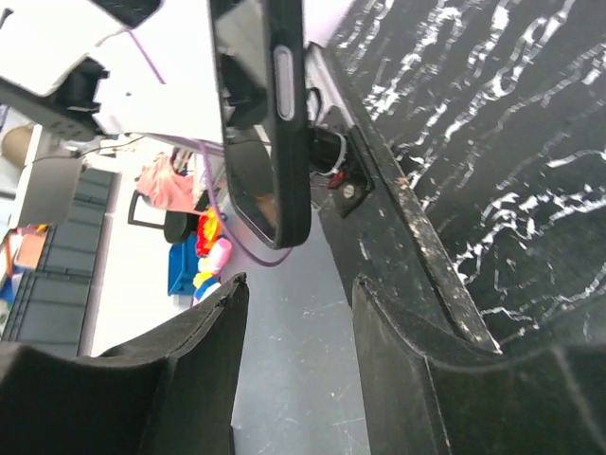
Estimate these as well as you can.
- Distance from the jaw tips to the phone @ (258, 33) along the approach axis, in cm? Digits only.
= 2.9
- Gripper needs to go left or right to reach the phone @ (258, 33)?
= left
